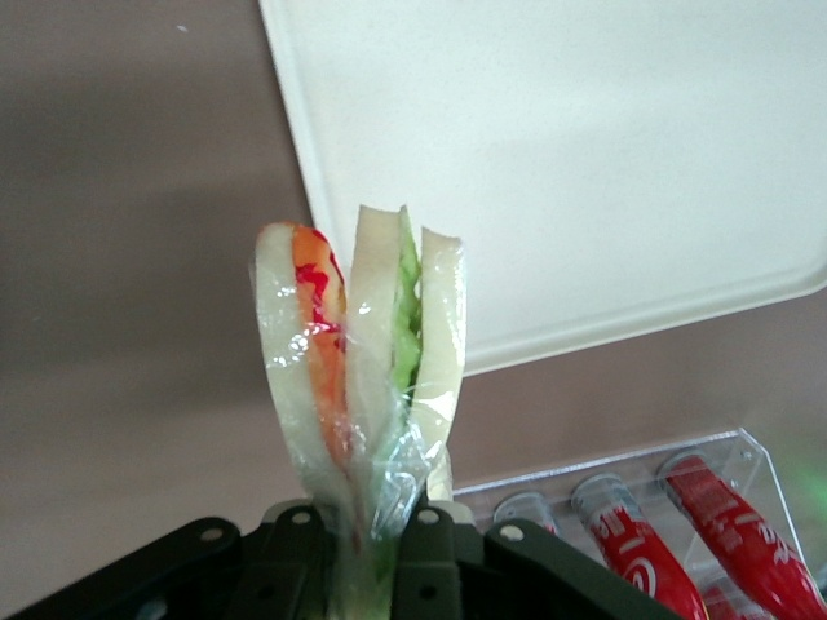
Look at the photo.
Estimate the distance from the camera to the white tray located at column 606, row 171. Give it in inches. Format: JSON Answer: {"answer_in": 11.9}
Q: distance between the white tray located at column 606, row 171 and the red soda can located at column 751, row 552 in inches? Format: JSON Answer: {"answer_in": 13.2}
